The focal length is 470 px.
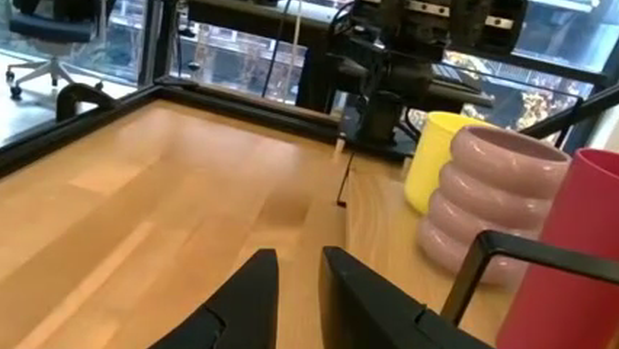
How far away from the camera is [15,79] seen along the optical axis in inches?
115.74

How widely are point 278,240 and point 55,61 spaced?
128.10 inches

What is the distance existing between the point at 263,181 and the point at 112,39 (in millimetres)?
3103

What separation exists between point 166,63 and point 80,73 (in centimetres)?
149.0

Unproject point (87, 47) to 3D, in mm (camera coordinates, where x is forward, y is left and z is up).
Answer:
(3206, 1579, 908)

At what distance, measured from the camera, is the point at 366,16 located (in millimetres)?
587

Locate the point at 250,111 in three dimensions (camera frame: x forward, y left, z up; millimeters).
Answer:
(751, 96, 101)

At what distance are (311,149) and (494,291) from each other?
37.0 centimetres

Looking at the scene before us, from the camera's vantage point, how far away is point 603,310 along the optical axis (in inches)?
10.22

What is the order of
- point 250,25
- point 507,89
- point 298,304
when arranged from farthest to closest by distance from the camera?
point 507,89
point 250,25
point 298,304

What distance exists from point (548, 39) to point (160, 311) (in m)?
3.663

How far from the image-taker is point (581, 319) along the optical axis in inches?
10.53

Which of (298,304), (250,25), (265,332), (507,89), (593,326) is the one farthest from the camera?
(507,89)

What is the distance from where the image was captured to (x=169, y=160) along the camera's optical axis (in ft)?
1.759

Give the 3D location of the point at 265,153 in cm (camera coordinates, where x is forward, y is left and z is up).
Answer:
(63.7, 6.2, 2.8)

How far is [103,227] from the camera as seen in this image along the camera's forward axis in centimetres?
38.1

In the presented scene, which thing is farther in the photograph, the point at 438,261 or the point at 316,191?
the point at 316,191

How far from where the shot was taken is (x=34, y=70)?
3.013m

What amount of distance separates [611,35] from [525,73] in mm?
558

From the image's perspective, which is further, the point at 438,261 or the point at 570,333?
the point at 438,261

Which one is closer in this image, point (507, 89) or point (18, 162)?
point (18, 162)

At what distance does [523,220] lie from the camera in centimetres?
35.6

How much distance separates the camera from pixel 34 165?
0.442 meters
